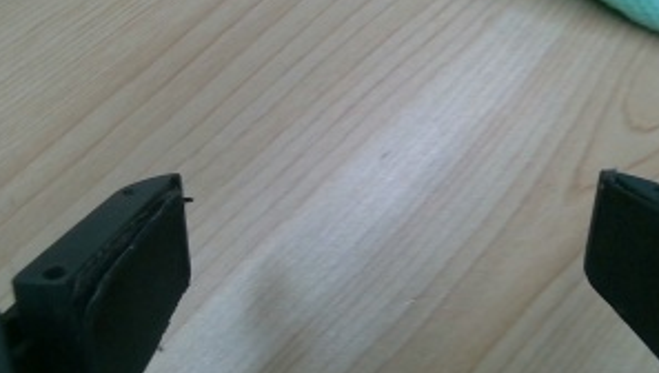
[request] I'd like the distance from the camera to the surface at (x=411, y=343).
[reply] 13.2cm
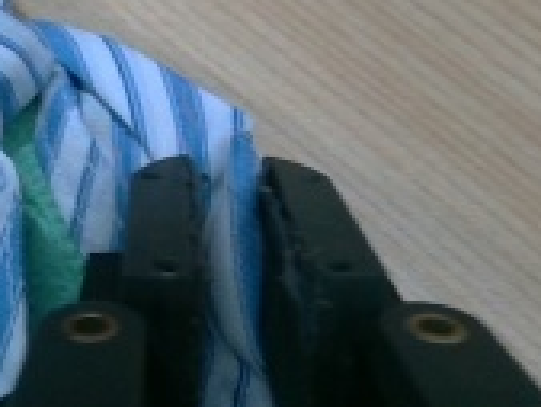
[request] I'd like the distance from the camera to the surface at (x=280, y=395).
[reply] 7.9cm
